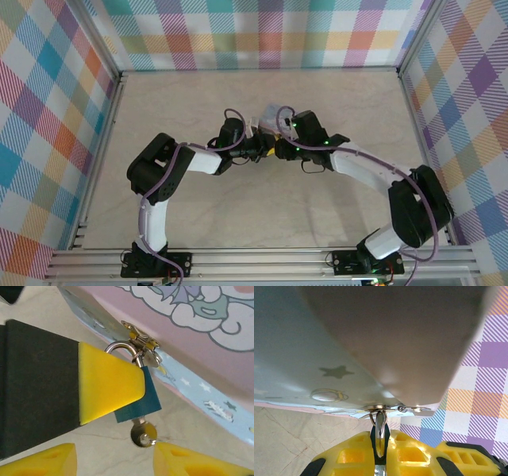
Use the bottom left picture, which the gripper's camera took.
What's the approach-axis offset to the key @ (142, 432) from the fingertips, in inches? 0.8 inches or so.
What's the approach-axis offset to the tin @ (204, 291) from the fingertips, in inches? 1.1 inches or so.
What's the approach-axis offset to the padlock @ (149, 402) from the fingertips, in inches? 1.1 inches or so.
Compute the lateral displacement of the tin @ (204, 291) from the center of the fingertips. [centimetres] It's 3.7 centimetres right.
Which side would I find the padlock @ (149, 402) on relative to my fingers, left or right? Easy: right.
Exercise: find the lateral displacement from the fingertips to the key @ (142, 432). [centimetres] For the key @ (142, 432): 1.5 centimetres right.
